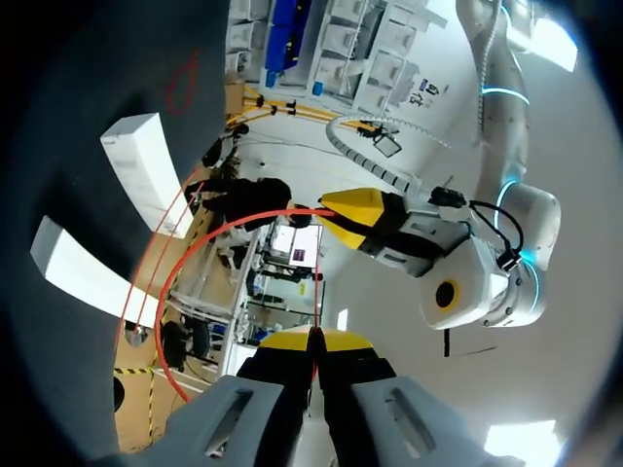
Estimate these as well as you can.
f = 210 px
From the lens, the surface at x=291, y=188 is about 10.4 ft away.
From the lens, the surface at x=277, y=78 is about 4.9 ft away.
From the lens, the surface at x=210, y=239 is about 8.0 ft away.
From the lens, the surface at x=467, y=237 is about 0.5 ft away.
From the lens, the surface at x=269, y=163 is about 9.1 ft away.
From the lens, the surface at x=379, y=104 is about 4.8 ft away.
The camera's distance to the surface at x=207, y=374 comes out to 8.7 ft.
